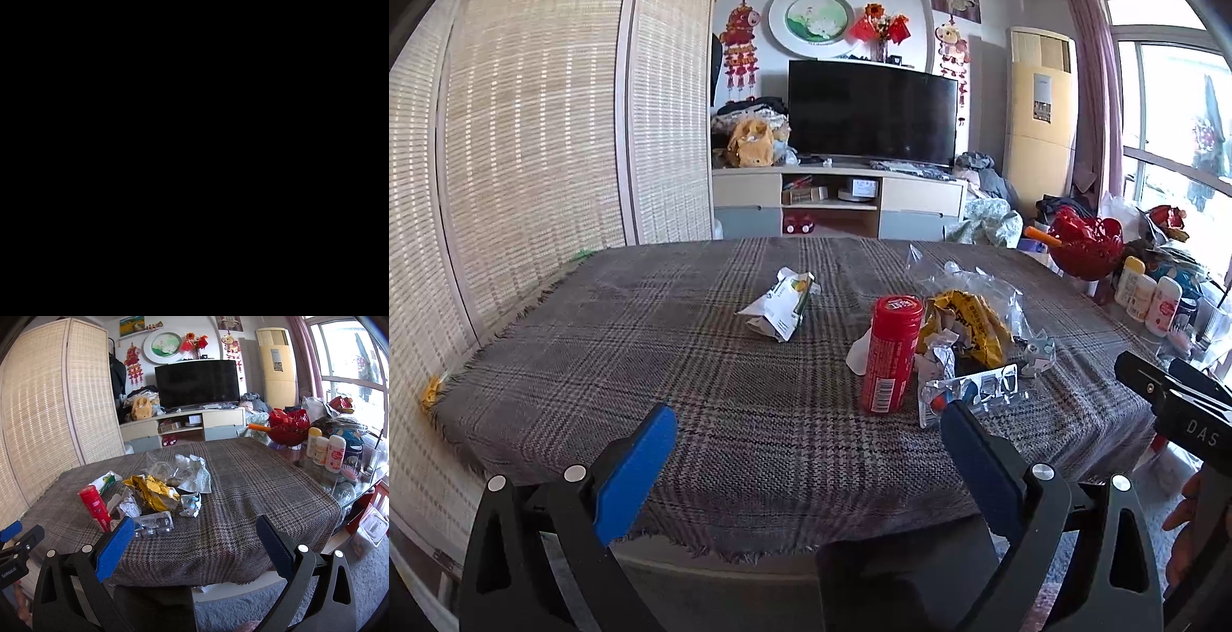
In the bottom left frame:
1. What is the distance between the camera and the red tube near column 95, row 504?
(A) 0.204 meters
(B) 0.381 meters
A
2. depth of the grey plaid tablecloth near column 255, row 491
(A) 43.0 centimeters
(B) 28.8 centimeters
B
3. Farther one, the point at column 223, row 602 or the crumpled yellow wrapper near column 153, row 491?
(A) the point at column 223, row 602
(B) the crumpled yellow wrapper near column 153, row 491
A
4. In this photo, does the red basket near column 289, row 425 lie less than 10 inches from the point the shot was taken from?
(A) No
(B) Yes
A
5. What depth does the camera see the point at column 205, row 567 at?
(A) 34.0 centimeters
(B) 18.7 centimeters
B
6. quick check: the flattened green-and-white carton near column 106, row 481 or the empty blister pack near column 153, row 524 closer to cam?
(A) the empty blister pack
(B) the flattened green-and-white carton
A
